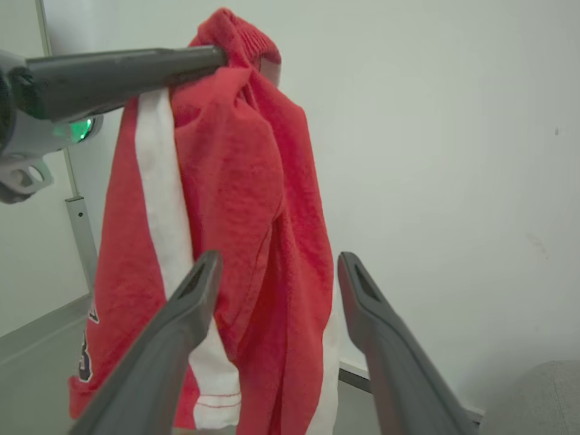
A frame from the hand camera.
ok so the surface at x=203, y=269 and the surface at x=383, y=263, which one is further away from the camera in this shot the surface at x=383, y=263
Ranking the hanging cloth at pixel x=236, y=151 and the surface at x=5, y=224 by distance from the camera, which comes out farther? the surface at x=5, y=224
I want the depth gap: how far behind the surface at x=209, y=264 is the surface at x=577, y=166? Use mm. 303 millimeters
Where along the depth axis is the surface at x=530, y=57, counting from the camera? Use mm. 399 millimeters
How far do you reckon the surface at x=530, y=57 is from the hanging cloth at pixel x=236, y=151? Use mm. 472 millimeters
Give me the range from the camera to the surface at x=106, y=85. Use mm. 126 millimeters
